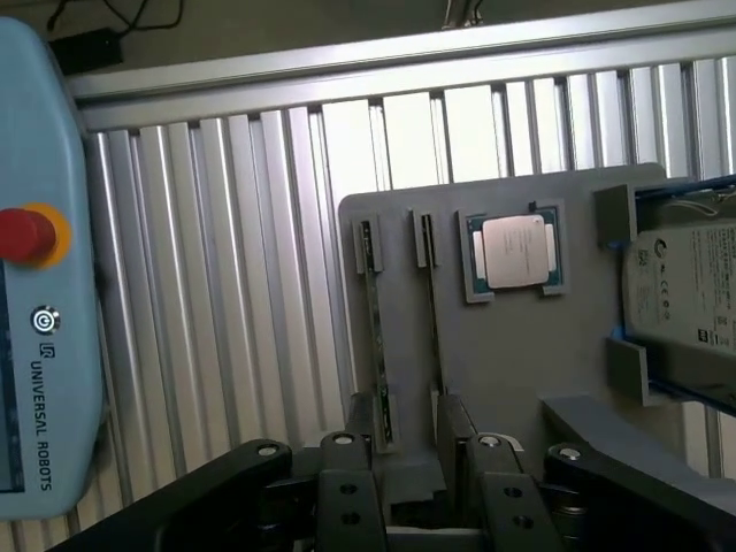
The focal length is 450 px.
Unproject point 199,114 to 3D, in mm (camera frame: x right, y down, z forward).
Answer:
(-110, -110, 295)

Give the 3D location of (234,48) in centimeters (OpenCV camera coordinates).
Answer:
(-33.2, -58.0, 112.0)

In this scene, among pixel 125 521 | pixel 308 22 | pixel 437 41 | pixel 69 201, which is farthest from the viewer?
pixel 308 22

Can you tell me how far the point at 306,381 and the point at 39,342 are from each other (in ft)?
0.526

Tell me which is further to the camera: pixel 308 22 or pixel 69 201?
pixel 308 22

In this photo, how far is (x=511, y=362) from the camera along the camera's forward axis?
0.290 meters

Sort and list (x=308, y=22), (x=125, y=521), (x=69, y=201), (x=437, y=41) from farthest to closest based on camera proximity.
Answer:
1. (x=308, y=22)
2. (x=437, y=41)
3. (x=69, y=201)
4. (x=125, y=521)

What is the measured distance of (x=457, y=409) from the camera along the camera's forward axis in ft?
0.448

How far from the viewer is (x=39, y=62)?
253 mm

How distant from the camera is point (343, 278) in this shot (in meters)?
0.297

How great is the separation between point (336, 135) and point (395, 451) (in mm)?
209

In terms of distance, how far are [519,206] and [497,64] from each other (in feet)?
0.304

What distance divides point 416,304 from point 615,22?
0.720 feet

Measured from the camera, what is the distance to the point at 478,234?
27.5 cm

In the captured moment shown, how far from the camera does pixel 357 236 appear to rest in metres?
0.268

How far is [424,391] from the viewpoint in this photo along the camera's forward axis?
0.292 meters

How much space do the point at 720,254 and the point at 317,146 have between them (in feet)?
0.743

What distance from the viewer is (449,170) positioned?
0.964 ft

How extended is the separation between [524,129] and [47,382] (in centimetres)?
33.3

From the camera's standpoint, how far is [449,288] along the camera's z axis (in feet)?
0.947

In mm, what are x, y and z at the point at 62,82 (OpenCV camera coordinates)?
(-181, -118, 266)

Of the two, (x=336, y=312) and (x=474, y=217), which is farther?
(x=336, y=312)

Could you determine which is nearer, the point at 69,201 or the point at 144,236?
the point at 69,201
